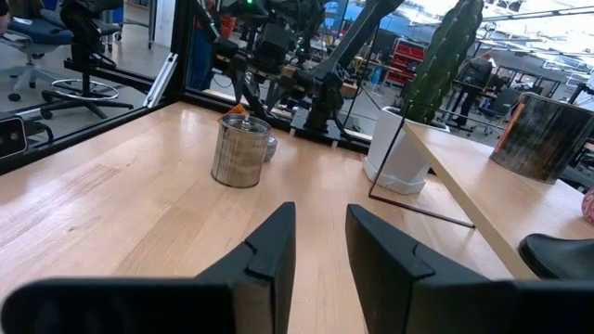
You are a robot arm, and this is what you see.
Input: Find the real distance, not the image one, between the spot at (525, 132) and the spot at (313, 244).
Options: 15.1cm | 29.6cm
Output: 29.6cm
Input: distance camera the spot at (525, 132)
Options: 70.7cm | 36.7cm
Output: 36.7cm
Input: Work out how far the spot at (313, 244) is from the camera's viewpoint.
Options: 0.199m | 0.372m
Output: 0.372m
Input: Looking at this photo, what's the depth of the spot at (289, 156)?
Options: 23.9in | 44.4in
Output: 23.9in
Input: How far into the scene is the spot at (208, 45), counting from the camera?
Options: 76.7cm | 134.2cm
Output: 76.7cm
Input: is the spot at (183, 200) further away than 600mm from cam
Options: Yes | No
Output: No
